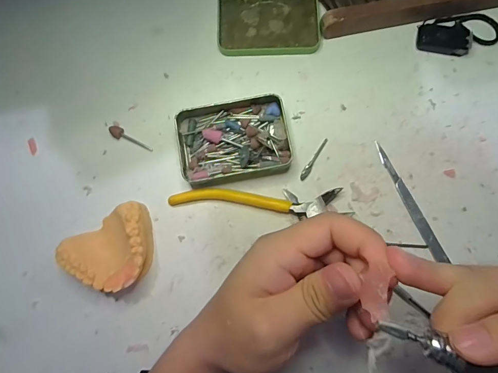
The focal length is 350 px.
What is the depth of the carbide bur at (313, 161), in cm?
31.2
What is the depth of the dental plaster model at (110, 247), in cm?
28.6
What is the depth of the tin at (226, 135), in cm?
31.1
